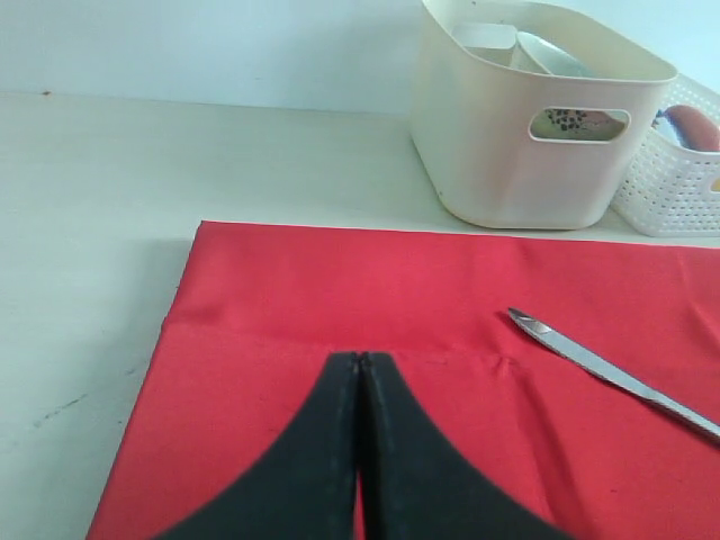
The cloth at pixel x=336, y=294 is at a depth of 38 centimeters.
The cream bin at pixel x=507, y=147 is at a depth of 44 centimeters.
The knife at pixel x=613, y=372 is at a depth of 35 centimeters.
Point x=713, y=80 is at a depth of 70 centimeters.
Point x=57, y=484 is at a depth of 27 centimeters.
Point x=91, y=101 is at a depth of 63 centimeters.
